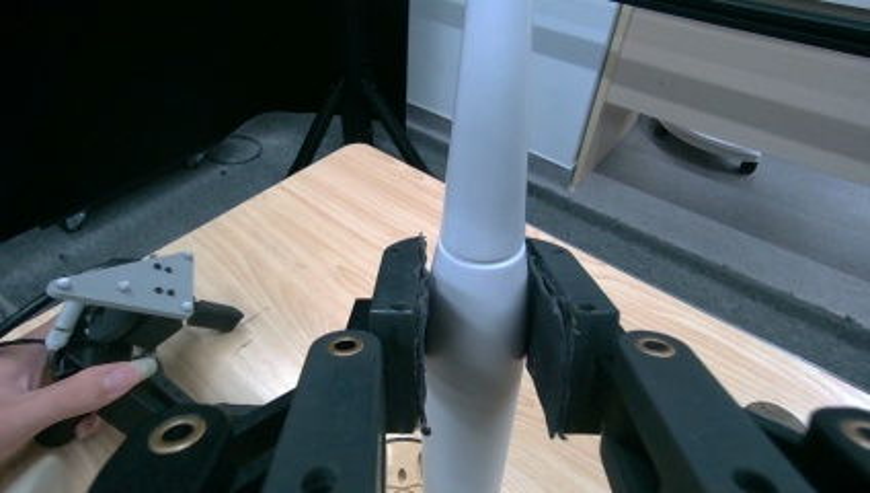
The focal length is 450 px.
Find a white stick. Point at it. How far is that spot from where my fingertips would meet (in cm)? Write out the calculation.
Where the fingertips would meet: at (469, 272), depth ~ 11.2 cm
White stick: at (475, 337), depth ~ 9.0 cm
Forward = object depth - fingertip depth = 9.0 - 11.2 = -2.2 cm
Right of the fingertips ~ -0.1 cm
Down from the fingertips ~ 1.2 cm
Straight-line distance = sqrt(forward**2 + right**2 + down**2) = sqrt((-2.2)**2 + (-0.1)**2 + 1.2**2) = 2.5 cm
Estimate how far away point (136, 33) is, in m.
1.217
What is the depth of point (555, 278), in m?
0.085
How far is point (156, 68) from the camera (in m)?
1.296
